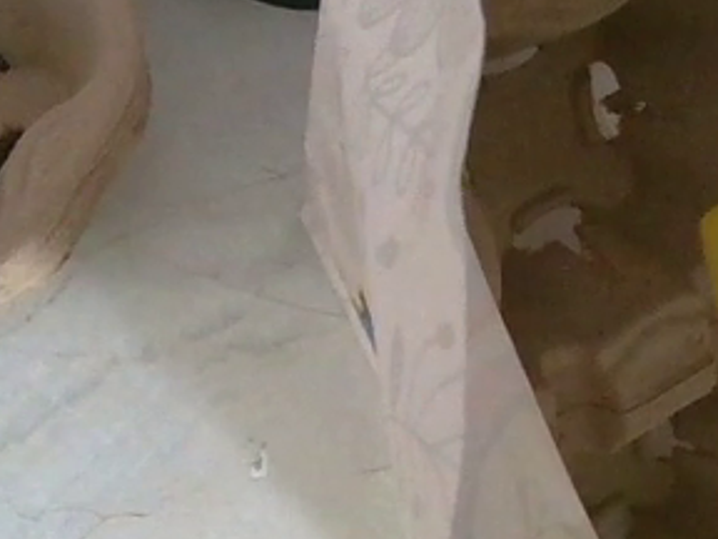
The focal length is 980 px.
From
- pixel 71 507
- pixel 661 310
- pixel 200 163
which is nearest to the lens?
pixel 661 310

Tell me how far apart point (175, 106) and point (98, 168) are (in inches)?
3.06

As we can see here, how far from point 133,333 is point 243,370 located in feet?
0.115

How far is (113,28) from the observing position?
255 mm

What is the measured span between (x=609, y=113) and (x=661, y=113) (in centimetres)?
1.6

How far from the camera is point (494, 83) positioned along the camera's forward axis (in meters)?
0.250

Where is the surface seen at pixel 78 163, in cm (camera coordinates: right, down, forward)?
(-6.7, -2.5, 24.6)

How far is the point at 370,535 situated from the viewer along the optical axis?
305 mm

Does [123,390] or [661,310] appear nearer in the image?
[661,310]

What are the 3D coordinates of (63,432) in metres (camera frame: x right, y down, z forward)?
(-0.088, 0.049, 0.297)

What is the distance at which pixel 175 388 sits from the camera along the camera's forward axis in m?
0.305

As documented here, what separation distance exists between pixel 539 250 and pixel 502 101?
1.59 inches

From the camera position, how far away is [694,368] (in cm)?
24.3

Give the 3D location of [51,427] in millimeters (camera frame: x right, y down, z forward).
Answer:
(-91, 48, 297)

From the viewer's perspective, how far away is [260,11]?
0.335 meters

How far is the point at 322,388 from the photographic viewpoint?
31.2 cm

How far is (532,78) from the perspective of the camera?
251mm

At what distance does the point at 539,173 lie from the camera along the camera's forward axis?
256 millimetres

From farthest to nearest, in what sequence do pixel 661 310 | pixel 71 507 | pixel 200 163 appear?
pixel 200 163
pixel 71 507
pixel 661 310

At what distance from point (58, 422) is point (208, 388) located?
4.5 cm

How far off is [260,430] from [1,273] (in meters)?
0.098

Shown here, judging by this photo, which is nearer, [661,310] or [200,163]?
[661,310]
